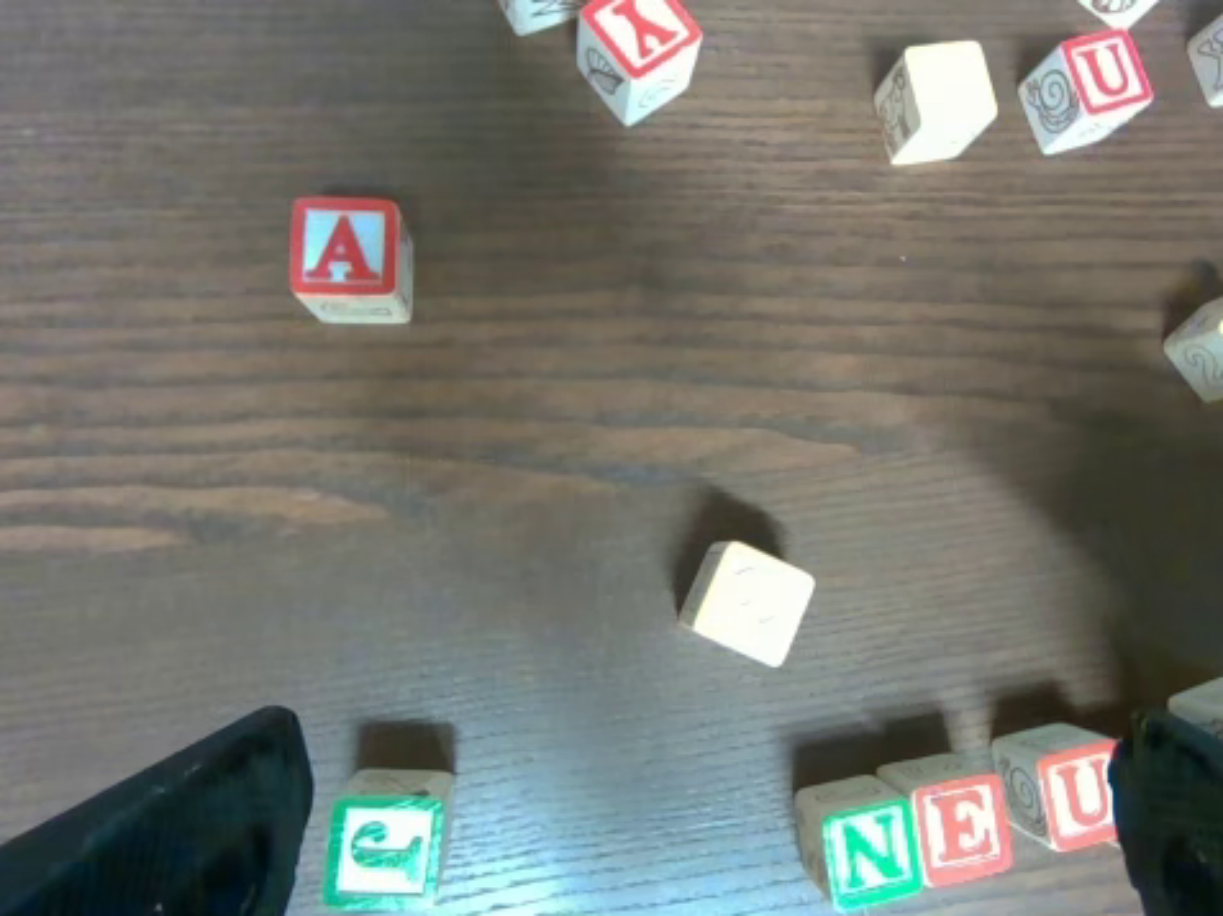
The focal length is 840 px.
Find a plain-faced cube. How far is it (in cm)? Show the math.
Position in the image: (934, 98)
Opposite edges: (877, 115), (990, 90)
Apparent span = √((990 − 877)² + (115 − 90)²) = 116 px
Actual span ≈ 4.0 cm
Depth = focal length × actual span / apparent span = 840 × 4.0 / 116 = 29.0 cm
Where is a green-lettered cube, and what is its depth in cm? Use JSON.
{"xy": [855, 817], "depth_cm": 25.3}
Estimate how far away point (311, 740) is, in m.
0.256
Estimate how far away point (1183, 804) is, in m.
0.077
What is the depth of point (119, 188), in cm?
26.5
